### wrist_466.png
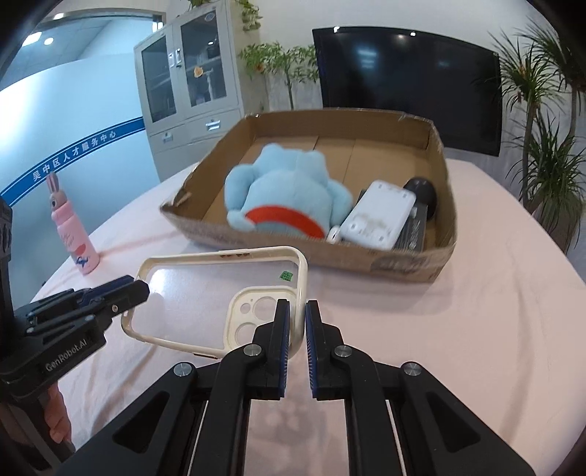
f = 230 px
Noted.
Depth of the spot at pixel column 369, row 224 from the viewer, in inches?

roughly 10.1 inches

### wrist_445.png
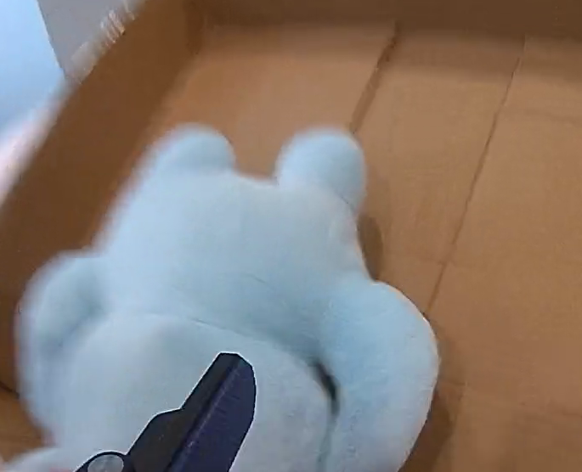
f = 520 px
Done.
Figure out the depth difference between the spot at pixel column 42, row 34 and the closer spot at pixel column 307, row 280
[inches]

roughly 48.3 inches

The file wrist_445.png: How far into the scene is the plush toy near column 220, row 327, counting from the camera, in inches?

roughly 7.6 inches

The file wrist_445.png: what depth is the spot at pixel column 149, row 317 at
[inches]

roughly 7.8 inches

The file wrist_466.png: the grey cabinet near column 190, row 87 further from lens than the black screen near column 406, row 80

yes

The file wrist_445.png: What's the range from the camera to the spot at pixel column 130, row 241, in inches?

roughly 8.8 inches

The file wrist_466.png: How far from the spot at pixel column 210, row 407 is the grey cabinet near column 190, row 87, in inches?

roughly 59.5 inches

